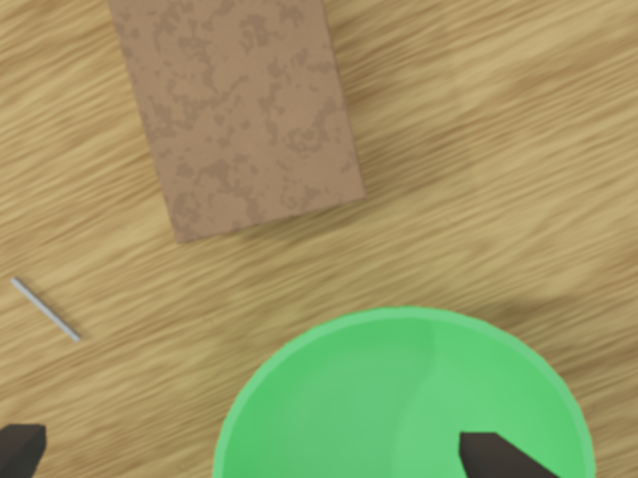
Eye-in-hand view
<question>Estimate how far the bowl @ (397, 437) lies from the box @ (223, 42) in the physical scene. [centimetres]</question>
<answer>About 14.6 cm</answer>
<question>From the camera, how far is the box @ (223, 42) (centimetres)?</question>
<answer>About 19.7 cm</answer>
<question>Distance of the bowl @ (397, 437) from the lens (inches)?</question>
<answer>About 9.5 in</answer>
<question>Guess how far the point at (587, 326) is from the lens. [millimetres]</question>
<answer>About 240 mm</answer>
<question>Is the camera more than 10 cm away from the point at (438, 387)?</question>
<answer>Yes</answer>
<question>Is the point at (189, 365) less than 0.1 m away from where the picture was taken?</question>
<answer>No</answer>
